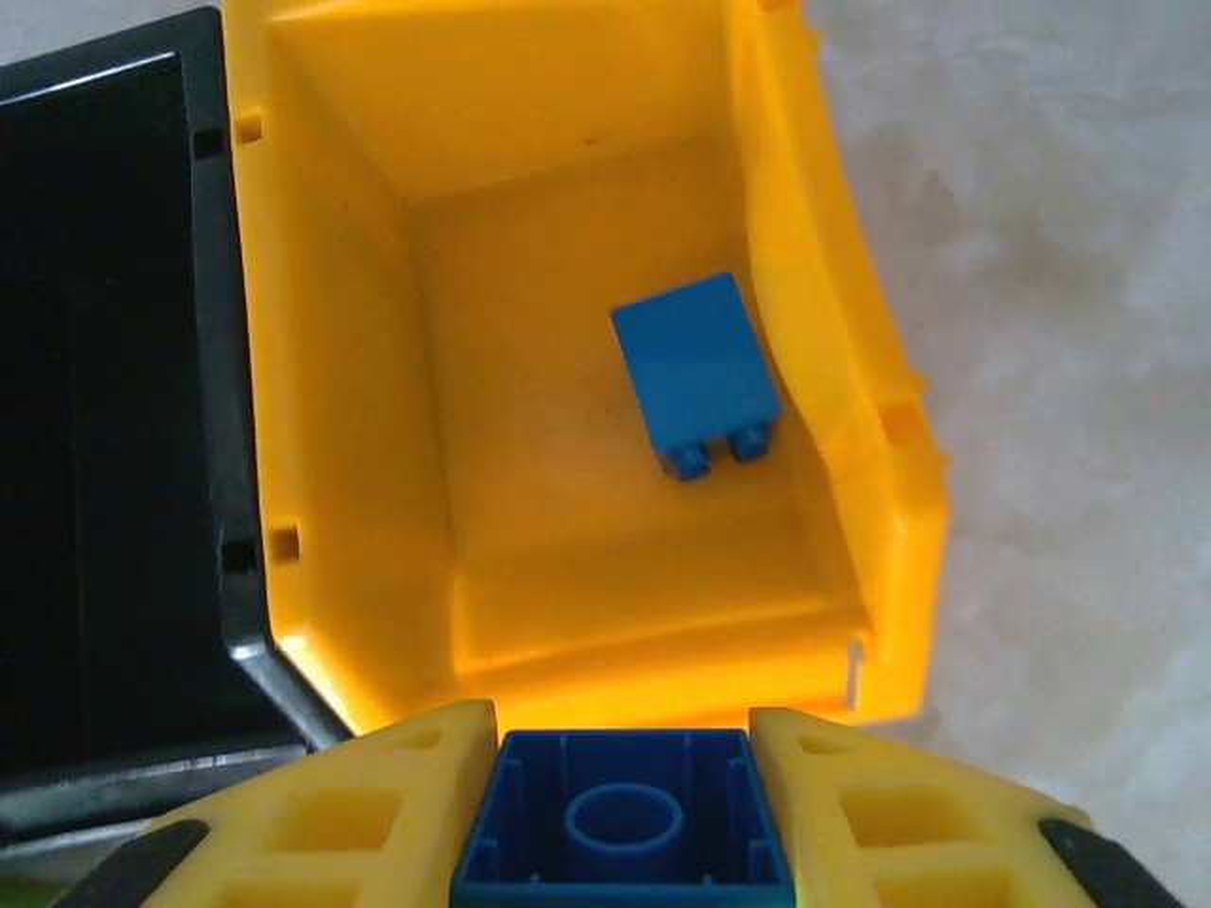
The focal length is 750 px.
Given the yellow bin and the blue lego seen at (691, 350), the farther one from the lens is the yellow bin.
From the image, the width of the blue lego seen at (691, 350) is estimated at 3.1 cm.
